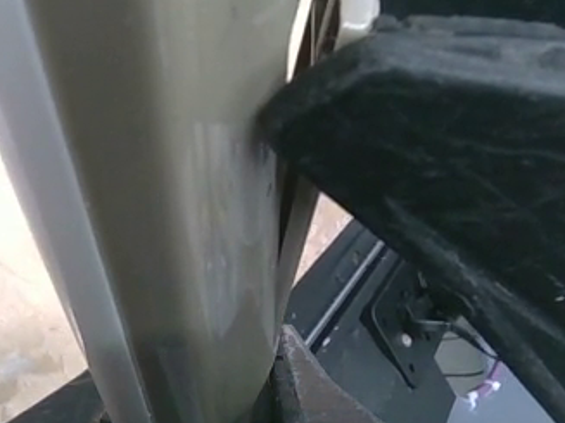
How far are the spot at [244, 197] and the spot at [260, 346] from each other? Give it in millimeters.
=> 32 mm
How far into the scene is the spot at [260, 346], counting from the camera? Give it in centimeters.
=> 9.9 cm
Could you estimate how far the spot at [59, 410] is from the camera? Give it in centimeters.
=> 9.1 cm
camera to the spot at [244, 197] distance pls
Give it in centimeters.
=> 7.5 cm
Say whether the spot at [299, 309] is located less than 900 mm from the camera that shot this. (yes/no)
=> yes
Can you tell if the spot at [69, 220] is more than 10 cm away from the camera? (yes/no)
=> no
